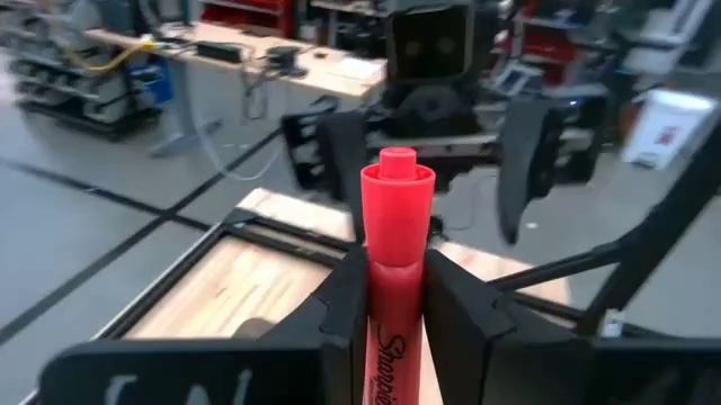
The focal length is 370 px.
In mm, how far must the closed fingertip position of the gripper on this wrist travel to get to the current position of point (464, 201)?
2567

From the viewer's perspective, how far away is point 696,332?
180.2 centimetres

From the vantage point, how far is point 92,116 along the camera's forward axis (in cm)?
263.9

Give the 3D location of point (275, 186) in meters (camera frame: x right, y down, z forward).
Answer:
(-0.598, -0.134, 2.474)

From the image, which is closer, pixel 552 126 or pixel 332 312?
pixel 332 312

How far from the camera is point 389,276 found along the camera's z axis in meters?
0.09

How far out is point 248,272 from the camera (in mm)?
710

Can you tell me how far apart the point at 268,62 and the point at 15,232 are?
5.322ft

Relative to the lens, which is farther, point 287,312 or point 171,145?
point 171,145

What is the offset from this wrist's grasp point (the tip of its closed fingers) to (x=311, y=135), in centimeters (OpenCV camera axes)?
(-4.1, -6.1, 10.9)

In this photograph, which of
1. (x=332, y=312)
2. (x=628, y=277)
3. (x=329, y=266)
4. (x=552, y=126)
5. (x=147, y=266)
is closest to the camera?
(x=332, y=312)

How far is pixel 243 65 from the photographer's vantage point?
1.94m

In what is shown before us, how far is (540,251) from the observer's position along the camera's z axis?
2193mm

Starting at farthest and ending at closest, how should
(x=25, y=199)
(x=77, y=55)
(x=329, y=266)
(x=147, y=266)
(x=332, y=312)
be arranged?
(x=77, y=55)
(x=25, y=199)
(x=147, y=266)
(x=329, y=266)
(x=332, y=312)

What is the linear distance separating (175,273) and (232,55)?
1634 mm

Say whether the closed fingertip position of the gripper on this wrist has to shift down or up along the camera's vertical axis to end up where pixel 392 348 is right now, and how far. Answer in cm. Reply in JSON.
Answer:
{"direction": "down", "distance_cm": 1.9}

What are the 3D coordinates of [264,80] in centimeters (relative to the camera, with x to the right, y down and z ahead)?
(-51.7, -65.3, 189.1)

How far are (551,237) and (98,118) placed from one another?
3.25 m

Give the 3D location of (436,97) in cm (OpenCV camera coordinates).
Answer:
(4.2, -6.3, 21.2)

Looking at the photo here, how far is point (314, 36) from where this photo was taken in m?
4.29

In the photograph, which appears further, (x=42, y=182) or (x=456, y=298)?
(x=42, y=182)

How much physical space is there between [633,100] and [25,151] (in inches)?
193.96

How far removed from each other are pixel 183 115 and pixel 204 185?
0.71 meters

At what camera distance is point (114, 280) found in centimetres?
173.1

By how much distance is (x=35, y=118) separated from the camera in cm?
286.6

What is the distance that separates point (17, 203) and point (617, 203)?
400.1 centimetres

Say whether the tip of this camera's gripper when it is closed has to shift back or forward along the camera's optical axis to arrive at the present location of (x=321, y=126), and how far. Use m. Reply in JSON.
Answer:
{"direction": "forward", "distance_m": 0.092}
